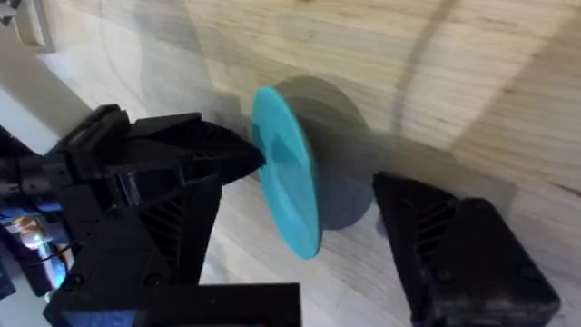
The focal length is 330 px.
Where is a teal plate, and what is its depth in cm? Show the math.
Pixel: (287, 172)
Endpoints: (266, 87), (309, 258)
Apparent span = sqrt((309 - 266)**2 + (258 - 87)**2) = 176 px
Actual span ~ 10.8 cm
Distance = focal length * actual span / apparent span = 330 * 10.8 / 176 = 20.3 cm
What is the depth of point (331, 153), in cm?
22.3
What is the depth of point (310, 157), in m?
0.169
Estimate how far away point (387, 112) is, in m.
0.188
